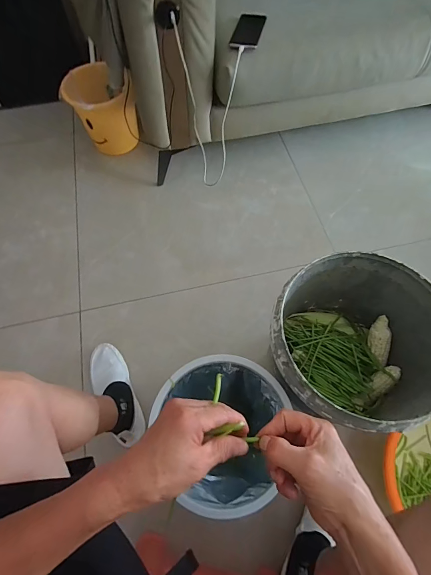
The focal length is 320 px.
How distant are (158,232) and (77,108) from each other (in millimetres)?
474

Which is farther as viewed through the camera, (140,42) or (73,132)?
(73,132)

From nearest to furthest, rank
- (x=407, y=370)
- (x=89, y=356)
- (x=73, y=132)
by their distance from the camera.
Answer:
(x=407, y=370), (x=89, y=356), (x=73, y=132)

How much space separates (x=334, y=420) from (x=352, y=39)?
0.927m

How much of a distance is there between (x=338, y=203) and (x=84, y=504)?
1.085 meters

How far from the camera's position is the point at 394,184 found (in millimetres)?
1130

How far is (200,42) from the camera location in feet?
2.458

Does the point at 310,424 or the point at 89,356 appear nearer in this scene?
the point at 310,424

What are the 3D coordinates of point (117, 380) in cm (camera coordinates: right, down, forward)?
(-24.0, 22.8, 77.6)

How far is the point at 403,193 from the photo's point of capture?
3.642 feet

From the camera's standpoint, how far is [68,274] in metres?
0.973

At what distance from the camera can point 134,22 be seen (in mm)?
688

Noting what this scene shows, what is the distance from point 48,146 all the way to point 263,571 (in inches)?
57.28

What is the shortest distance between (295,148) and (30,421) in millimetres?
1136

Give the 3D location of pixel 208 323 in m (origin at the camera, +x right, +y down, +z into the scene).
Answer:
(-0.020, 0.100, 0.875)

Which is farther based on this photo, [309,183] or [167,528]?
[309,183]

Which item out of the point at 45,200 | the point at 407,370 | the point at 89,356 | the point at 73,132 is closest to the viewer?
the point at 407,370

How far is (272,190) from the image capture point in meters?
1.103

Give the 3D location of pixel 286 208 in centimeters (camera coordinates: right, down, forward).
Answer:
(24.3, -26.8, 108.2)

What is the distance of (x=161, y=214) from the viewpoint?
3.552ft

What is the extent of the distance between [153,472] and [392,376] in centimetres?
56.1

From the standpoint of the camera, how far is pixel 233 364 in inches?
23.20

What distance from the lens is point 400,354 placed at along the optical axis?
0.657 meters
